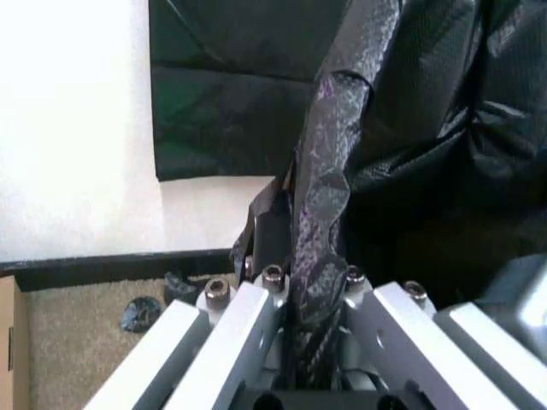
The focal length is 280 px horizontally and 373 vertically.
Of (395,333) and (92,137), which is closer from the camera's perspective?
(395,333)

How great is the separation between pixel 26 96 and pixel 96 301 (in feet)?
0.89

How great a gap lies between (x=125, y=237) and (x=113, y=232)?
0.02 m

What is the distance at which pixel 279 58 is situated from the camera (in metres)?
0.35

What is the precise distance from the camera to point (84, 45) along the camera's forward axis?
12.01 inches

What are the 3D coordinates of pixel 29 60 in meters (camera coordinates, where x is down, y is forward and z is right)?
(-0.122, 0.297, -0.266)

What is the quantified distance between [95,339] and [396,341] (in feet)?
1.66

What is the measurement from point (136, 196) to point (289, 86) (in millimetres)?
264

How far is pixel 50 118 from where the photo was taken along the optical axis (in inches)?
13.04

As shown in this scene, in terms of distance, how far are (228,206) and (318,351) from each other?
0.42 meters

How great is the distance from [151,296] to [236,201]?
0.21 m

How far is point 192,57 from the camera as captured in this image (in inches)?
12.69

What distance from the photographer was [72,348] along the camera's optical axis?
1.394ft

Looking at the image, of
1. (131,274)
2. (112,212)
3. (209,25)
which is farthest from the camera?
(131,274)

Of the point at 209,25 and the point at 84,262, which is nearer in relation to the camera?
the point at 209,25

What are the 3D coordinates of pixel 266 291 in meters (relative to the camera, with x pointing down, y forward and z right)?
(0.018, 0.080, -0.002)

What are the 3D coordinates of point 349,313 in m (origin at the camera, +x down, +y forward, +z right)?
(0.025, 0.089, 0.025)

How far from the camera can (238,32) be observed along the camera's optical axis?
0.32 meters

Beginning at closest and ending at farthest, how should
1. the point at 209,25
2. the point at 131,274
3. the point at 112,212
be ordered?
the point at 209,25
the point at 112,212
the point at 131,274

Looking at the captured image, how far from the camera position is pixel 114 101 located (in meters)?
0.34

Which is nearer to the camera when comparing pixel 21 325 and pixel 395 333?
pixel 395 333

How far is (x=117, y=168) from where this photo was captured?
39.1cm

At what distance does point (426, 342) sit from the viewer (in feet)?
0.21
